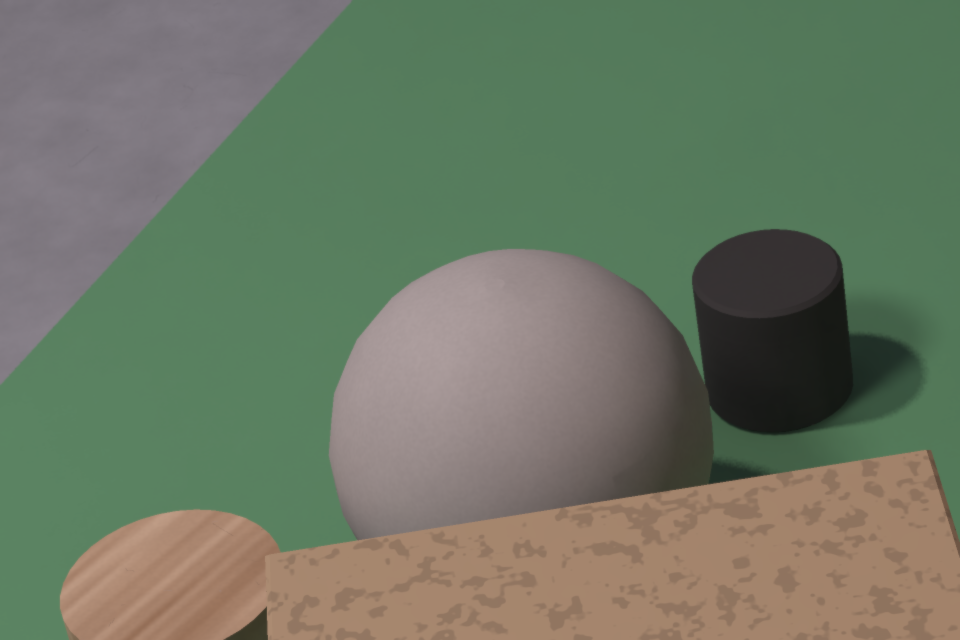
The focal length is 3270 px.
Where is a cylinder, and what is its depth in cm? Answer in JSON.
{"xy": [773, 330], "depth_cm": 59.9}
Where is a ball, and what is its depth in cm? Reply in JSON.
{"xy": [514, 397], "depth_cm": 53.6}
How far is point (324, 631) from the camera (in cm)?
45.7
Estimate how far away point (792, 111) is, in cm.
70.3
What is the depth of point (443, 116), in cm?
72.2
